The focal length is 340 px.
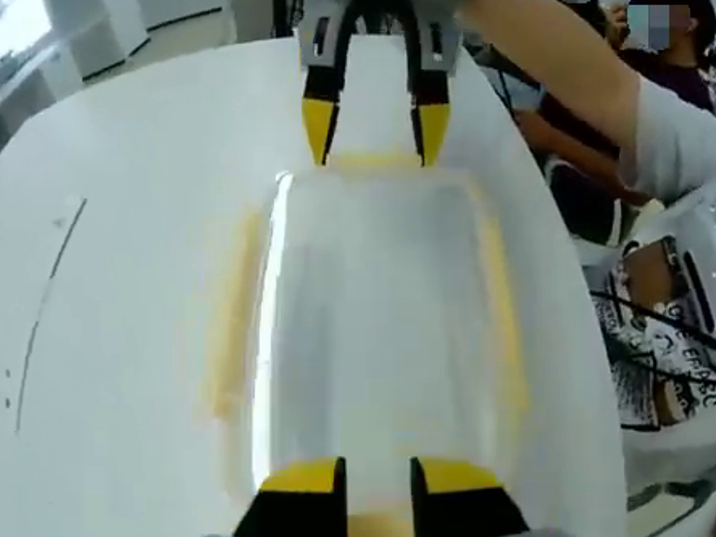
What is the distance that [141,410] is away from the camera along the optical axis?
21.6 cm

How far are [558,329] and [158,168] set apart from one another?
1.560ft

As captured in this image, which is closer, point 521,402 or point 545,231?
point 521,402

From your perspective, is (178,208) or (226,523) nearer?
(226,523)

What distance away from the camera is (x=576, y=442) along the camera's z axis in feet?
0.659

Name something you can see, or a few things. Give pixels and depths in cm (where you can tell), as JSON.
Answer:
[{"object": "white table", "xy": [91, 399], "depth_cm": 21.7}, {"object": "clear storage box", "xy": [374, 320]}]

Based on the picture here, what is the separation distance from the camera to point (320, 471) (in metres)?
0.090

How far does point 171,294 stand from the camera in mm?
273

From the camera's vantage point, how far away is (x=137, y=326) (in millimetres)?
255

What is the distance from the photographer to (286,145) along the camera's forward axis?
0.372 m

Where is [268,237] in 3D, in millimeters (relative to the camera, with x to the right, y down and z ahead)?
(-81, -29, 302)

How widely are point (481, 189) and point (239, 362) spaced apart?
0.939 ft

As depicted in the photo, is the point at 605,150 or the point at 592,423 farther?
the point at 605,150

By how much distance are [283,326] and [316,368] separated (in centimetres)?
4.3

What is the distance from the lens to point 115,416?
0.211 metres

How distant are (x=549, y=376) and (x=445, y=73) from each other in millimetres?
238

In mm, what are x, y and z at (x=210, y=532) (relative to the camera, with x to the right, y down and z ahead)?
(-109, 183, 169)

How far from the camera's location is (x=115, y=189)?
0.353 metres
